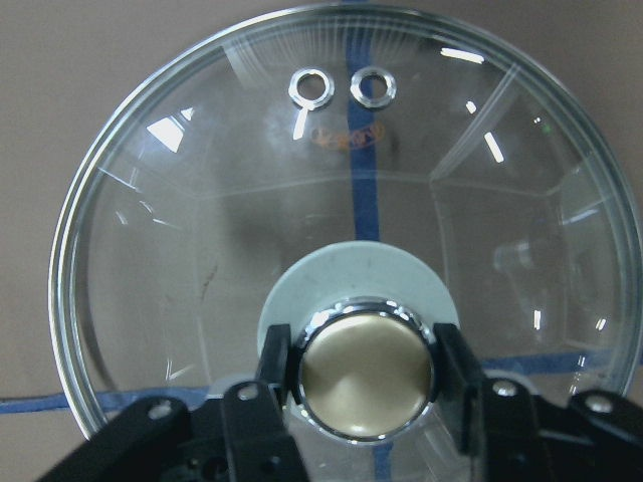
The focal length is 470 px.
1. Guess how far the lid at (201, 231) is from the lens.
That's 19.6 cm.
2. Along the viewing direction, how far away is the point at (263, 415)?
10.1 cm from the camera.
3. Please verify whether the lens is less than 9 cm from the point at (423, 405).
Nope
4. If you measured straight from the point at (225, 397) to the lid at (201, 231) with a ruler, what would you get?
It's about 10.0 cm.
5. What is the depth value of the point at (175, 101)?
I'd say 18.0 cm.
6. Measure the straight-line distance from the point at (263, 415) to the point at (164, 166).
Approximately 12.2 cm.
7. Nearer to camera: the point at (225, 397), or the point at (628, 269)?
Pretty sure it's the point at (225, 397).
